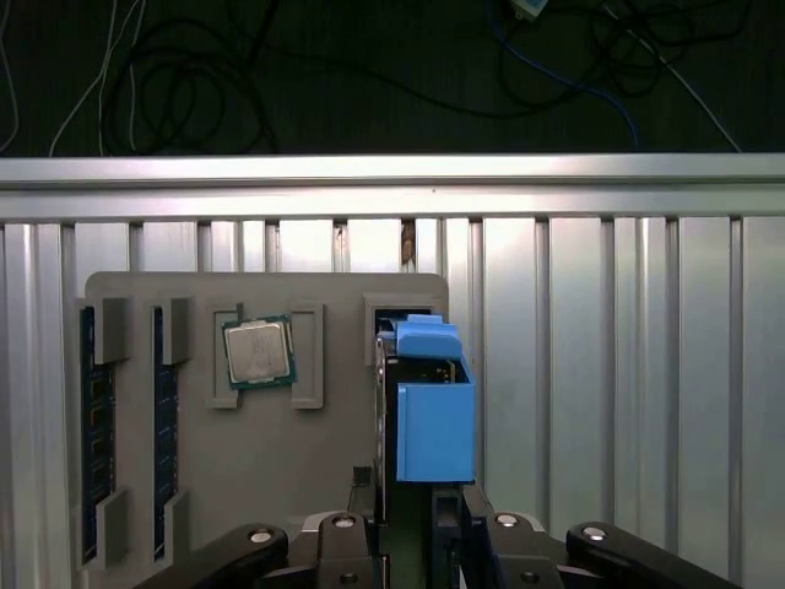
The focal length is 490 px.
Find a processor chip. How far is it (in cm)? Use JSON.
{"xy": [260, 361], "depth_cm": 26.5}
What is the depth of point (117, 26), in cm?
110.6
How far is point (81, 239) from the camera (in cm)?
28.1
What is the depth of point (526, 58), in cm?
112.7
